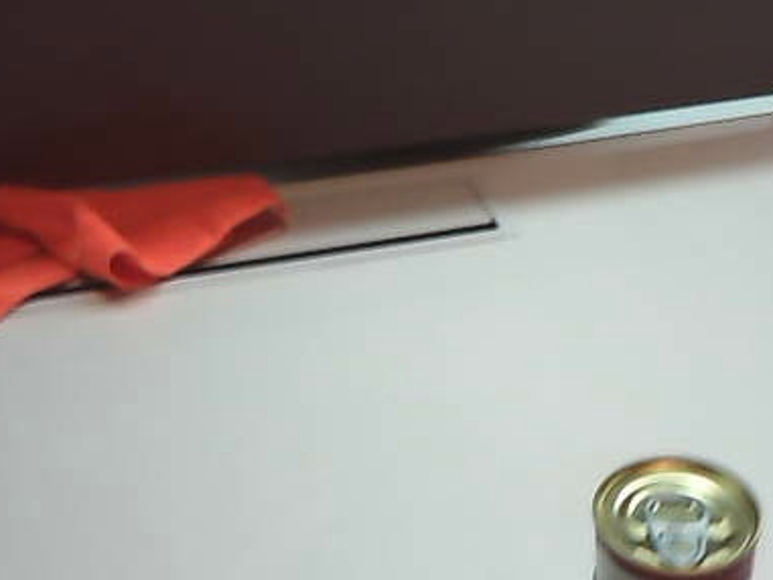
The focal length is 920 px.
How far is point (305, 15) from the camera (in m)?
0.68
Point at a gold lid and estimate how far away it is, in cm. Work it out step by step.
Pixel: (672, 516)
Opposite edges: (595, 516), (757, 516)
Size in pixels = 757 - 595 = 162 px
Physical size ≈ 5.3 cm
Distance from the camera = focal length · physical size / size in pixels = 920 · 5.3 / 162 = 30.1 cm
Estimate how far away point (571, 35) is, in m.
0.74
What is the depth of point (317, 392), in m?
0.50
